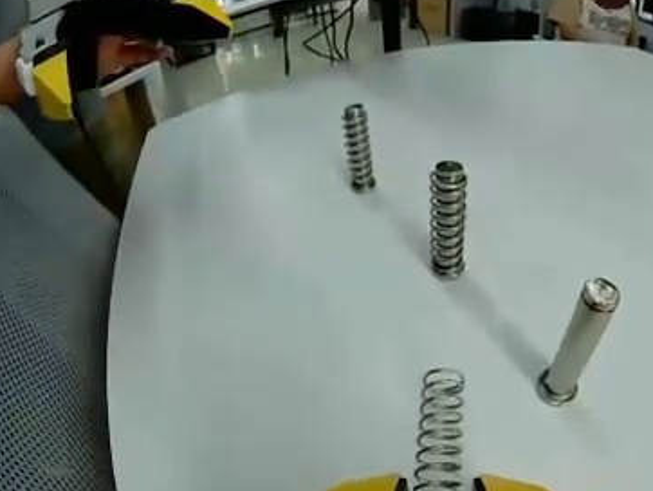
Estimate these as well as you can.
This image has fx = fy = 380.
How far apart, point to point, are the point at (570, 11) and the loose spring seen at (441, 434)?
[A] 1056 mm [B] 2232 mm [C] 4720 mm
B

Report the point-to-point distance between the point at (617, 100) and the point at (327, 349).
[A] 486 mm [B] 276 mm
A

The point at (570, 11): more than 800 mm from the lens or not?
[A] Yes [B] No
A

